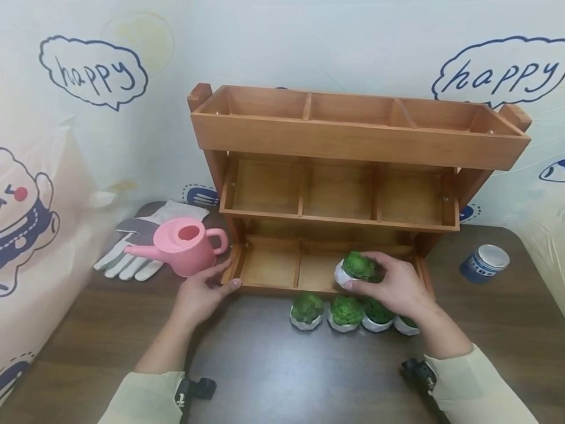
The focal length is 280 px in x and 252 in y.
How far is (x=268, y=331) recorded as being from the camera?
0.54m

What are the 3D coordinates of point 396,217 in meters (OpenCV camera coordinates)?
(0.206, 0.012, 0.482)

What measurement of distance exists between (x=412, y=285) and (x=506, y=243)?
18.45 inches

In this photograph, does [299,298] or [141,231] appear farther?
[141,231]

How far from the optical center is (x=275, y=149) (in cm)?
35.1

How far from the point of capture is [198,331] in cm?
54.5

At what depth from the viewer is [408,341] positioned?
51.2cm

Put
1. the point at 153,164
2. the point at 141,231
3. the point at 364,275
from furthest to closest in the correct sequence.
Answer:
1. the point at 141,231
2. the point at 153,164
3. the point at 364,275

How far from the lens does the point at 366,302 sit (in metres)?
0.51

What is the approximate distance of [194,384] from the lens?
1.436 ft

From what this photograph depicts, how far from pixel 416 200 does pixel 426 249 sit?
148mm

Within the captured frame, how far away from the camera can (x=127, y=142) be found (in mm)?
552

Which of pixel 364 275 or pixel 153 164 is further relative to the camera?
pixel 153 164

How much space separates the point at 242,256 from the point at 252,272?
53mm

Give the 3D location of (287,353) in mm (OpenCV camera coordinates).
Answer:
(10, 289, 512)

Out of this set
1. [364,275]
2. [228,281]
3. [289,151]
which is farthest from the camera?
[228,281]

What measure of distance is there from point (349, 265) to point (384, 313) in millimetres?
123

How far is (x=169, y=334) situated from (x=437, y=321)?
407mm

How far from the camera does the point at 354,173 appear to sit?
1.675ft

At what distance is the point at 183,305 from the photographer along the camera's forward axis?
1.596 feet

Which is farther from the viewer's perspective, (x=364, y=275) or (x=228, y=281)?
(x=228, y=281)

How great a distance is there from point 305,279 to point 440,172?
1.208 ft

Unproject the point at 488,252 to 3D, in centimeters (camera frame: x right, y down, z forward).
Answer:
(43.9, 9.6, 55.1)
